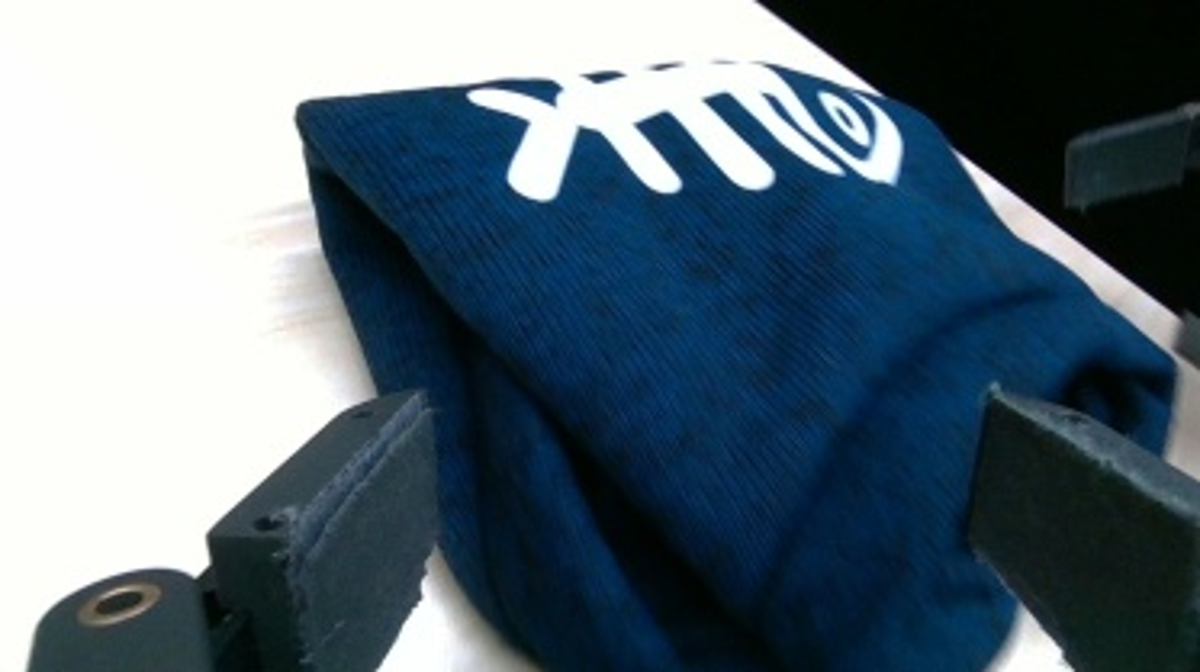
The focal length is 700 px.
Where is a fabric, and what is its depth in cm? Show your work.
Location: (706, 297)
Opposite edges: (430, 92), (991, 653)
Size in the image = sqrt((991 - 430)**2 + (653 - 92)**2) = 793 px
Physical size ~ 16.8 cm
Distance from the camera = focal length * physical size / size in the image = 700 * 16.8 / 793 = 14.8 cm
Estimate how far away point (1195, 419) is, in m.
0.28
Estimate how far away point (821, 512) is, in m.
0.12
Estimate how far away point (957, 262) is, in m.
0.16
